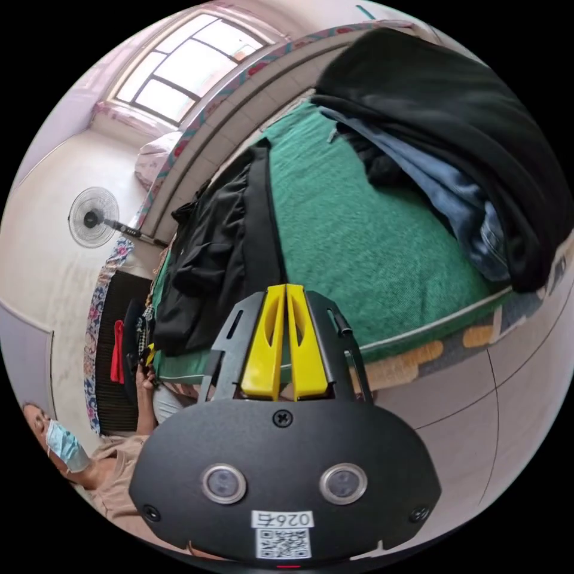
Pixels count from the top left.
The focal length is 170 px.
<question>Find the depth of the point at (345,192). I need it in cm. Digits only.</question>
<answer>24.3</answer>
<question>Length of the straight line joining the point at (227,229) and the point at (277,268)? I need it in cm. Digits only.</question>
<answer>24.0</answer>
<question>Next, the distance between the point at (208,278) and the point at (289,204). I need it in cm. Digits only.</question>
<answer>25.3</answer>
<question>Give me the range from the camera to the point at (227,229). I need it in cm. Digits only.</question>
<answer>42.4</answer>
